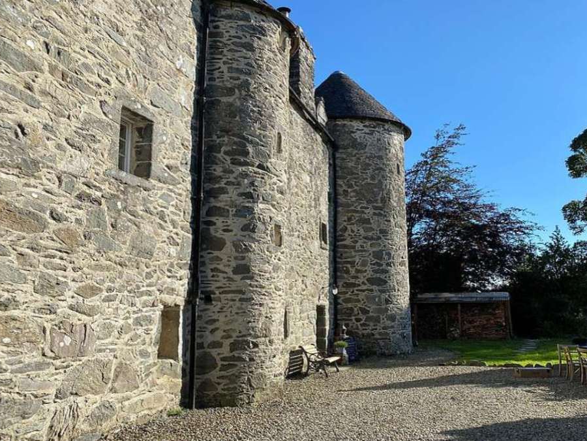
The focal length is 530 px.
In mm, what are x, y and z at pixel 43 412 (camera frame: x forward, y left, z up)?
(5330, 2436, -1871)

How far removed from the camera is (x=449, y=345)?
18.3m

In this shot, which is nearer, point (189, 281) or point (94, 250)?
point (94, 250)

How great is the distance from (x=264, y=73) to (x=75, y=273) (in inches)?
190

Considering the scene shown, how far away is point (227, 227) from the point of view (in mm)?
8403

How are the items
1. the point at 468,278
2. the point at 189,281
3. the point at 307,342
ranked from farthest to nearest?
the point at 468,278, the point at 307,342, the point at 189,281

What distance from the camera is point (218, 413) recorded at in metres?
7.47

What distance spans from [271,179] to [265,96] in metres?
1.41

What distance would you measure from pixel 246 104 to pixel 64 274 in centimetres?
427

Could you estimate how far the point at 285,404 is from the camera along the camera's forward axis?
26.5 ft

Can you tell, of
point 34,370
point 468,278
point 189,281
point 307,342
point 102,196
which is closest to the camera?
point 34,370

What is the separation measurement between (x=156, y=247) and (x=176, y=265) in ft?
1.84

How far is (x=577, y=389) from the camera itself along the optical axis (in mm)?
9367

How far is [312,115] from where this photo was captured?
1310cm

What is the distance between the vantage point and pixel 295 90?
12.9m

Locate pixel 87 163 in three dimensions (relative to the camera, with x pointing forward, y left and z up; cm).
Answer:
(606, 229, 64)

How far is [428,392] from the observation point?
9280mm

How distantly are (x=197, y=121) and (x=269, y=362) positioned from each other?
3.97 m

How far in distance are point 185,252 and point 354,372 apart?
5.61m

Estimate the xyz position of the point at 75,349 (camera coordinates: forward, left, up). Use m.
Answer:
(5.78, 2.30, -1.37)

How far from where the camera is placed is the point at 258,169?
28.8 ft

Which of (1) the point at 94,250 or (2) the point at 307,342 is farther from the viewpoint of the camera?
(2) the point at 307,342

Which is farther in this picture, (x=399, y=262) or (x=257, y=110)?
(x=399, y=262)
